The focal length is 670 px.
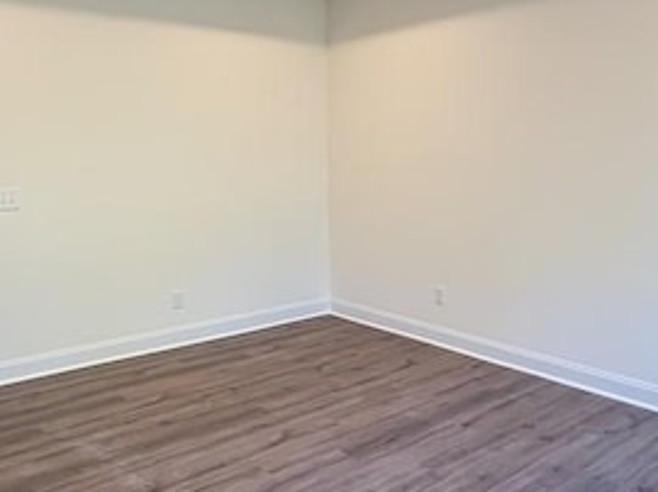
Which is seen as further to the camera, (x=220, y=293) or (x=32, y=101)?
(x=220, y=293)

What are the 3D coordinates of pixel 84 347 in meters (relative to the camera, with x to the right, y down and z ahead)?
(-1.63, 0.67, 4.55)

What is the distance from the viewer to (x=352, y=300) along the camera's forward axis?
5656 mm

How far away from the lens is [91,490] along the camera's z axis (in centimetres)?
292

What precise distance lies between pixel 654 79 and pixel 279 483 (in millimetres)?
2781

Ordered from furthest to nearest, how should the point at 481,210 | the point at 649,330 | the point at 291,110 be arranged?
the point at 291,110, the point at 481,210, the point at 649,330

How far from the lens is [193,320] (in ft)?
16.6

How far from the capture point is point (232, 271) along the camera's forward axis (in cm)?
525

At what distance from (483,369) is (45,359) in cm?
283

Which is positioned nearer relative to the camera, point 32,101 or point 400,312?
point 32,101

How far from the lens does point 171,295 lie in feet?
16.2

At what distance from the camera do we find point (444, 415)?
3.62m

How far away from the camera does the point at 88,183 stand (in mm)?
4484

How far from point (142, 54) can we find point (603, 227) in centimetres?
320

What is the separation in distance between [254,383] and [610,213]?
2.34 metres

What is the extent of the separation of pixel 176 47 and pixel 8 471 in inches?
116

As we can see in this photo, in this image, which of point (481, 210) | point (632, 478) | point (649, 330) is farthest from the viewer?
point (481, 210)

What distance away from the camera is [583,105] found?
381cm

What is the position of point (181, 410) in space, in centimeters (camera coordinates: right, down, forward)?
(-81, 91, 377)

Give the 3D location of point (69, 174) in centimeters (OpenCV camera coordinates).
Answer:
(-167, -47, 440)

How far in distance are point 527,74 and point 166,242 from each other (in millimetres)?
2731

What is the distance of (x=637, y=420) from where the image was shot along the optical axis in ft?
11.5

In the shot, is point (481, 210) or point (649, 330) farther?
point (481, 210)
